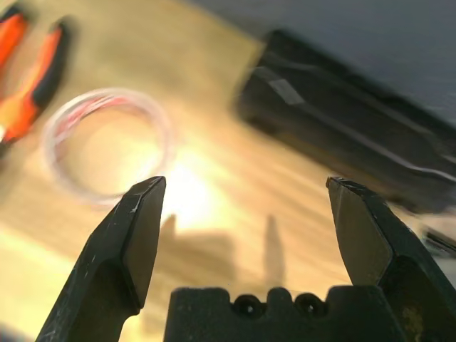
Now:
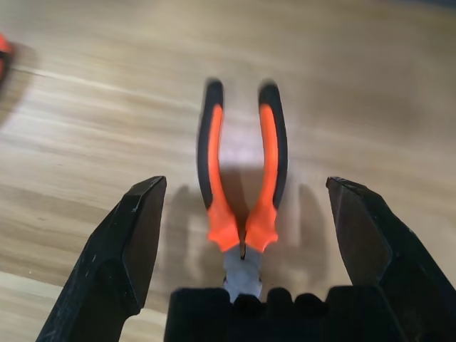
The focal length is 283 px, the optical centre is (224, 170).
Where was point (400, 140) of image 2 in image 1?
[151, 87]
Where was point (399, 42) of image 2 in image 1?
[174, 23]
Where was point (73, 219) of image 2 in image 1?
out of view
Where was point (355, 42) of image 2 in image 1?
[142, 13]
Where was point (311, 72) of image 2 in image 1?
[101, 23]
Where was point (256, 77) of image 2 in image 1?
[57, 13]
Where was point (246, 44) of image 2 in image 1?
out of view
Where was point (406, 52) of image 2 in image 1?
[176, 31]
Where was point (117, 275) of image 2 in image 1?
on the gripper
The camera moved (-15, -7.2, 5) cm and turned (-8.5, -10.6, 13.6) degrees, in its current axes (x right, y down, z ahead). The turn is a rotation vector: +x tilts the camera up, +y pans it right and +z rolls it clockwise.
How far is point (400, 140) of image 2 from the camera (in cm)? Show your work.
Same point in image 1: (151, 87)
Lens distortion: small
Corrected for the turn = (151, 87) rotated by (8.5, 10.6, -13.6) degrees = (180, 57)
Parallax in x = 180 − 400 = -220 px
Pixels from centre = 180 − 224 = -44 px
Depth = (focal length × move right − pixels from centre × move ahead) ÷ parallax = (283 × (-15) − (-44) × 5) ÷ (-220) = (-4245 − (-220)) ÷ (-220) = -4025 ÷ (-220) = 18.3 cm
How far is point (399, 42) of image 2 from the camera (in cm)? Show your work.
Same point in image 1: (174, 23)
Lens distortion: small
Corrected for the turn = (174, 23) rotated by (8.5, 10.6, -13.6) degrees = (184, -18)
Parallax in x = 184 − 399 = -215 px
Pixels from centre = 184 − 224 = -40 px
Depth = (focal length × move right − pixels from centre × move ahead) ÷ parallax = (283 × (-15) − (-40) × 5) ÷ (-215) = (-4245 − (-200)) ÷ (-215) = -4045 ÷ (-215) = 18.8 cm
